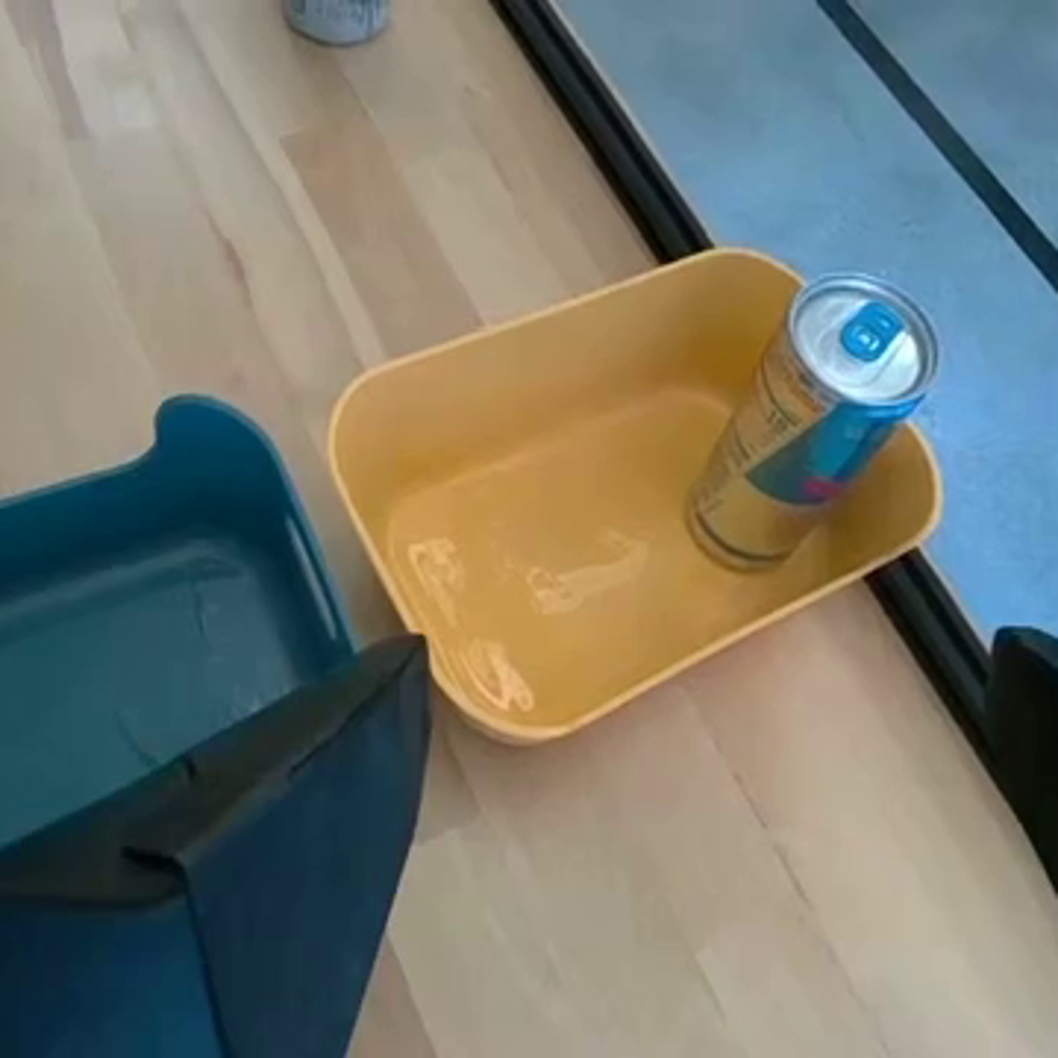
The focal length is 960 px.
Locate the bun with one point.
no bun visible
